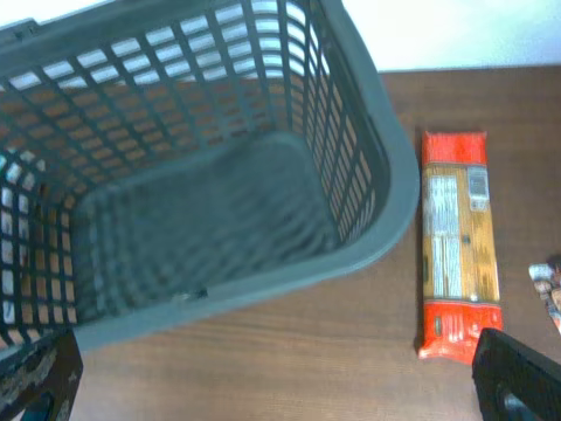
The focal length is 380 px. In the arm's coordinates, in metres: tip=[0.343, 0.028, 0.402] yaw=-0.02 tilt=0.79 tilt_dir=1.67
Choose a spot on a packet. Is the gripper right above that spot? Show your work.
Packet: pixel (462, 287)
Going straight down, the gripper lands at: (318, 351)
Gap right in the image ≈ 0.176 m
Gap up in the image ≈ 0.075 m
Image right, in the arm's axes = (cos(yaw), sin(yaw)) = (cos(-0.02), sin(-0.02)) = (1.000, -0.020)
Image up, in the arm's axes = (-sin(yaw), cos(yaw)) = (0.020, 1.000)
Move = gap right · image right + gap up · image up = 0.176 · (1.000, -0.020) + 0.075 · (0.020, 1.000) = (0.177, 0.071) m
New position = tip + move = (0.343, 0.028) + (0.177, 0.071) = (0.520, 0.099) m
Length of the move = √(0.177² + 0.071²) = 0.191 m
Lined up (within 0.02 m)? 0.191 ≥ 0.02, so no
